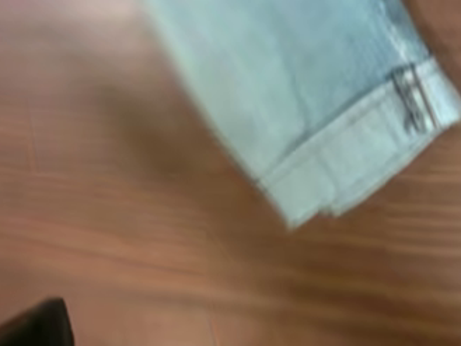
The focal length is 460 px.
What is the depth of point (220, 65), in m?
0.277
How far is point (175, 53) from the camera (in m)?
0.282
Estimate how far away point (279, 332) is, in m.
0.322
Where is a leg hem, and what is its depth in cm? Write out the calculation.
Pixel: (352, 164)
Opposite edges: (281, 211), (448, 81)
Span in the image = √((448 − 281)² + (211 − 81)²) = 212 px
Actual span ≈ 12.8 cm
Depth = focal length × actual span ÷ span in the image = 460 × 12.8 ÷ 212 = 27.8 cm
